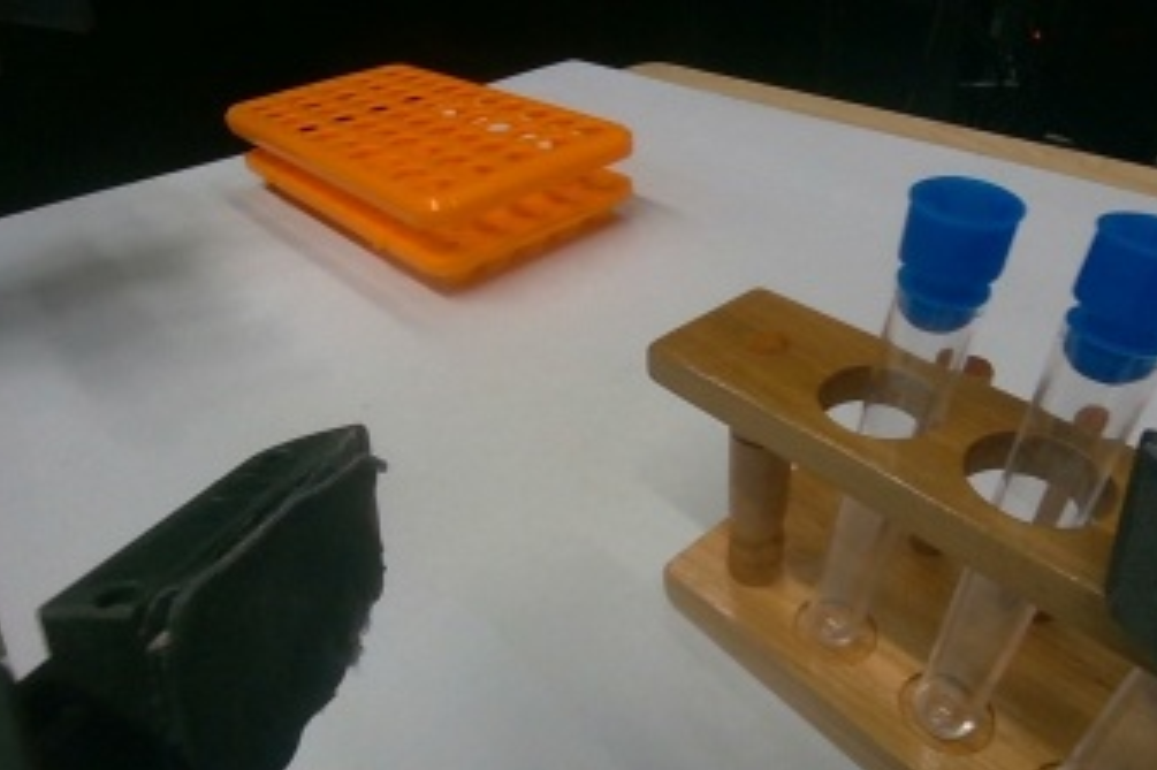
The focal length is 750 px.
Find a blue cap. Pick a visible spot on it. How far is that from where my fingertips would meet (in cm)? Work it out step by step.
Where the fingertips would meet: pixel (724, 457), depth: about 11.2 cm
Blue cap: pixel (965, 215), depth: about 10.5 cm
Forward = object depth - fingertip depth = 10.5 - 11.2 = -0.7 cm
Right of the fingertips: about 3.3 cm
Down from the fingertips: about -3.4 cm
Straight-line distance = sqrt(forward^2 + right^2 + down^2) = sqrt((-0.7)^2 + 3.3^2 + (-3.4)^2) = 4.8 cm
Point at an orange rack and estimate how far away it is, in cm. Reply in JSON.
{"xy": [450, 167], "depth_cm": 35.1}
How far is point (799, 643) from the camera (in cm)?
17.8
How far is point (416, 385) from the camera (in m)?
0.297
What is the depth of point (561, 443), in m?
0.265
